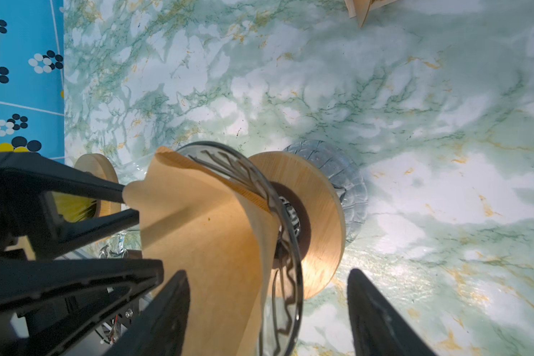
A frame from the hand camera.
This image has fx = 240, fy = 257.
the round wooden collar at pixel x=287, y=169 side relative to gripper (left/right) = Right.
the round wooden collar at pixel x=287, y=169 along-axis offset from the fingertips = 80 mm.
